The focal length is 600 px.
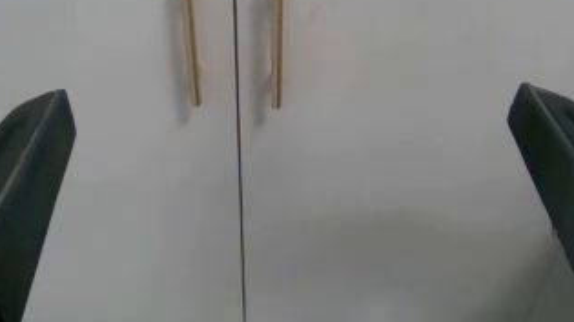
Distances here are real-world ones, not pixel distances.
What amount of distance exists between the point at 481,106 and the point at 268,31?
232 millimetres

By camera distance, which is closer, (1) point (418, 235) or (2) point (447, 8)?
(2) point (447, 8)

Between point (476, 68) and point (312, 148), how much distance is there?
0.608 ft

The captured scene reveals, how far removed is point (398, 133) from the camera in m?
0.636

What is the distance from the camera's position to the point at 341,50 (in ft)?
1.863

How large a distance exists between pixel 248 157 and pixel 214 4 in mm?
187

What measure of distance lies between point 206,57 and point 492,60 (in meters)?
0.275

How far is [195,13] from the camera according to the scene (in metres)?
0.539

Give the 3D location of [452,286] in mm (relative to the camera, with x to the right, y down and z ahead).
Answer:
(217, 166, 811)

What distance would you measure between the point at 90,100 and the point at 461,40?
0.372m

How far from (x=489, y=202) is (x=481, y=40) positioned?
0.221 meters

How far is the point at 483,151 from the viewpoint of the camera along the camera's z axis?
65.5 centimetres

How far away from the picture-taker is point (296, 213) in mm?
716

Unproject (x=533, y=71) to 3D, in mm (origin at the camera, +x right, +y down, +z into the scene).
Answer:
(237, -87, 587)

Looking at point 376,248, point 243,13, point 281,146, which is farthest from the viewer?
point 376,248

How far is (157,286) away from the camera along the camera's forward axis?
2.653 ft

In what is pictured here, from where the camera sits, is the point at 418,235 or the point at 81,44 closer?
the point at 81,44

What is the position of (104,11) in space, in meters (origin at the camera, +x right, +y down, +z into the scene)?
(-0.169, -0.138, 0.535)

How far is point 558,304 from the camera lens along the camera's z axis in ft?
2.714

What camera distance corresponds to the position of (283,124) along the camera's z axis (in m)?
0.626

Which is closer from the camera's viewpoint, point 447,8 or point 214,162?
point 447,8

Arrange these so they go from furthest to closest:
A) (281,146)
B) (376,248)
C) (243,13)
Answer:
(376,248)
(281,146)
(243,13)

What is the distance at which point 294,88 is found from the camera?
596 millimetres
